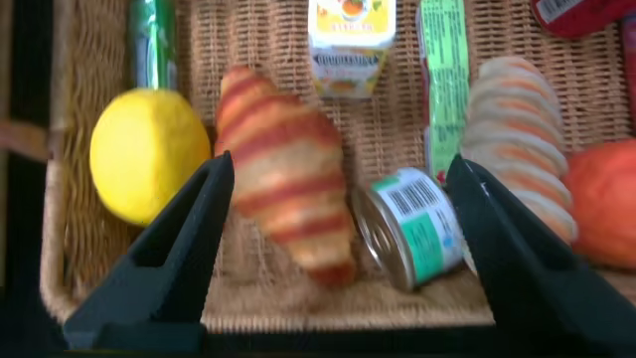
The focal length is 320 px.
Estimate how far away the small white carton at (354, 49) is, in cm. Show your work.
Real span ≈ 3.8 cm
Opposite edges: (309, 49), (389, 49)
Apparent span = 389 − 309 = 80 px
Depth = focal length × real span ÷ apparent span = 320 × 3.8 ÷ 80 = 15.2 cm
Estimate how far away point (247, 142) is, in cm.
18.9
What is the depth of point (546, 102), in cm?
18.3
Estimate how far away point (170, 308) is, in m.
0.07
